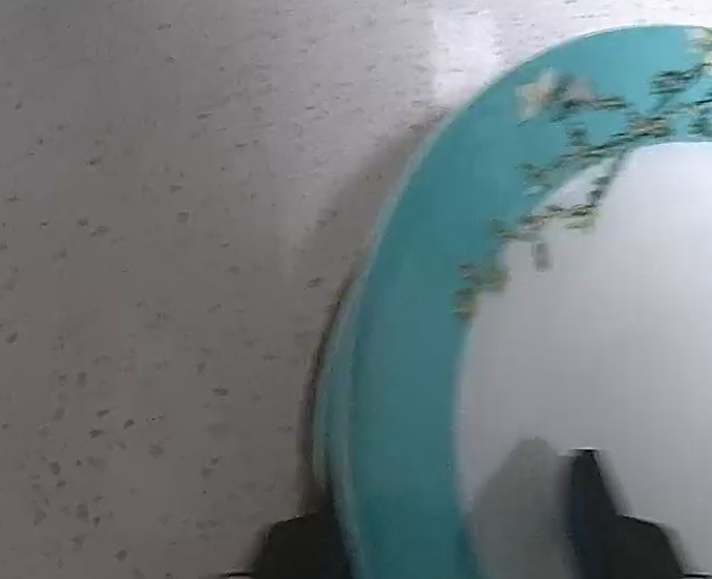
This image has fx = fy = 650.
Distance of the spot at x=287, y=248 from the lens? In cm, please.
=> That's 17.8 cm.
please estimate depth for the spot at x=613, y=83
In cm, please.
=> The depth is 15.4 cm.
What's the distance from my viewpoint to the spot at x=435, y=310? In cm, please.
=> It's about 13.9 cm away.
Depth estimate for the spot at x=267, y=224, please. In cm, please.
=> Its depth is about 18.1 cm.
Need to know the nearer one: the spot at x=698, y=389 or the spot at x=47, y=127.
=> It looks like the spot at x=698, y=389 is nearer.
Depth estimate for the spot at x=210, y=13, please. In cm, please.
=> Approximately 21.1 cm.
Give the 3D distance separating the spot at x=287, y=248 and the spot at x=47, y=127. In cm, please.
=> The distance is about 9.6 cm.
